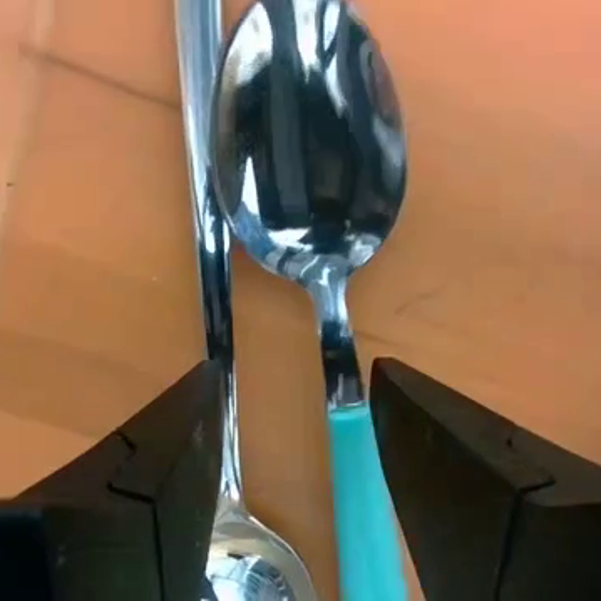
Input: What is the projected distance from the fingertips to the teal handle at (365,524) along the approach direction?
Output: 0.005 m
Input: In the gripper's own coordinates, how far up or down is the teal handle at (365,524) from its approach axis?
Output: down by 0.039 m
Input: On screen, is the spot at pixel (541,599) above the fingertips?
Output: no
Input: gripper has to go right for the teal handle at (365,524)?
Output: yes
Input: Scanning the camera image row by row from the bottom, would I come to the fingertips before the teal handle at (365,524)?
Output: no
